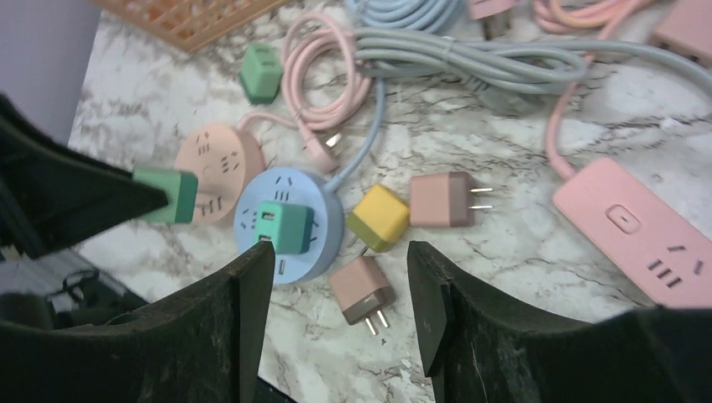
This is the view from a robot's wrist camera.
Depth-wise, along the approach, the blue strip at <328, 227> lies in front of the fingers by 0.101m.
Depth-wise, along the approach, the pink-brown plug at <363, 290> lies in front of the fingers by 0.052m.
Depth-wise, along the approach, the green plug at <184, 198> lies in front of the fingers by 0.108m.
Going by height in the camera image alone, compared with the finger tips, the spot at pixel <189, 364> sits lower.
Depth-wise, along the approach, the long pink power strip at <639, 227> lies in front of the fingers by 0.043m.
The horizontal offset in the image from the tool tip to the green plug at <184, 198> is 0.131m left.
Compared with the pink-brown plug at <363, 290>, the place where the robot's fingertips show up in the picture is higher.
